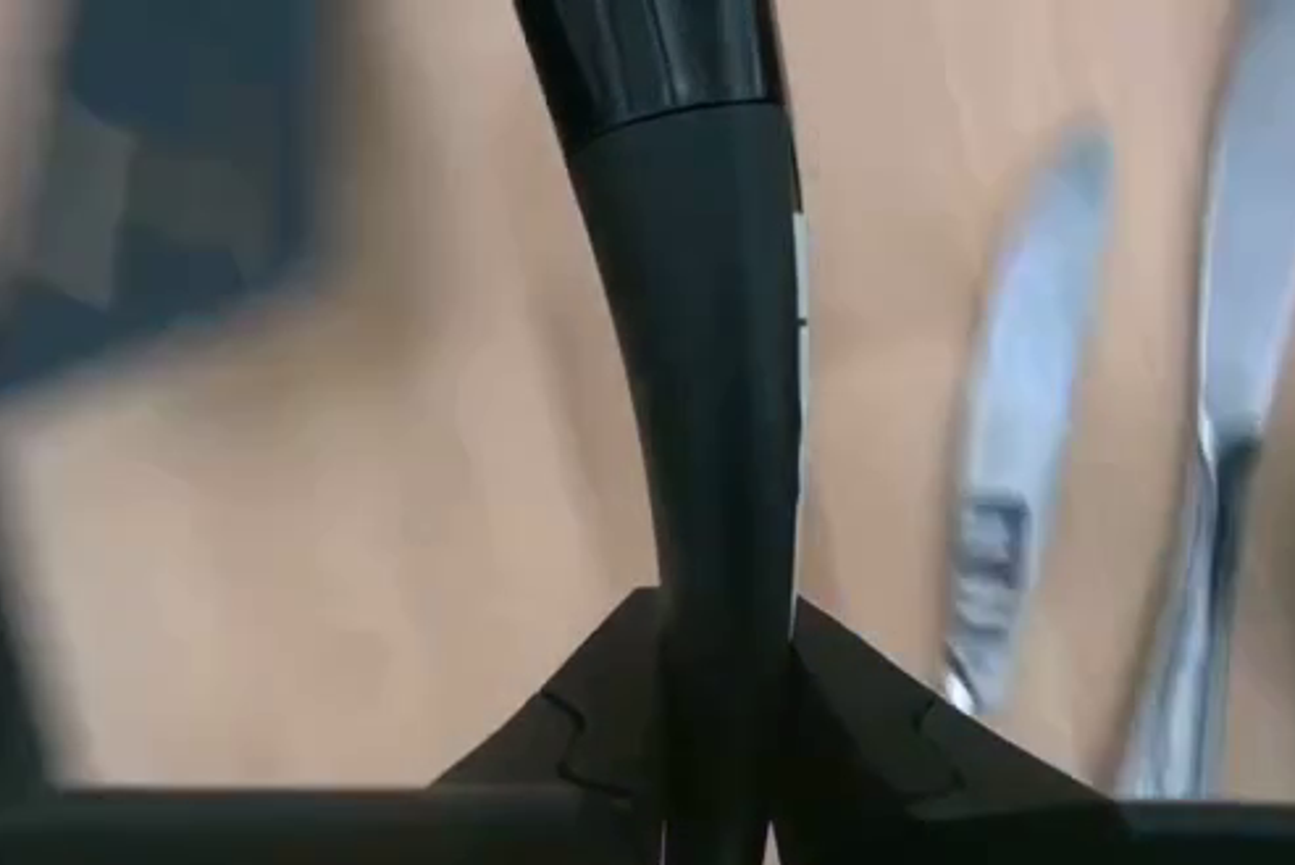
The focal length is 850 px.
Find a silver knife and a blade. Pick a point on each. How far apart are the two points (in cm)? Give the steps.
Silver knife: pixel (1046, 274), depth ≈ 17.4 cm
Blade: pixel (1272, 148), depth ≈ 16.5 cm
Offset in the image plane ≈ 4.7 cm
Depth offset = 17.4 − 16.5 = 0.9 cm
Distance = √(offset in the image plane² + depth offset²) = √(4.7² + 0.9²) = 4.8 cm
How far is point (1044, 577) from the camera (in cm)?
17.8
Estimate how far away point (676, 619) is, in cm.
7.9
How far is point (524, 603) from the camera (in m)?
0.200
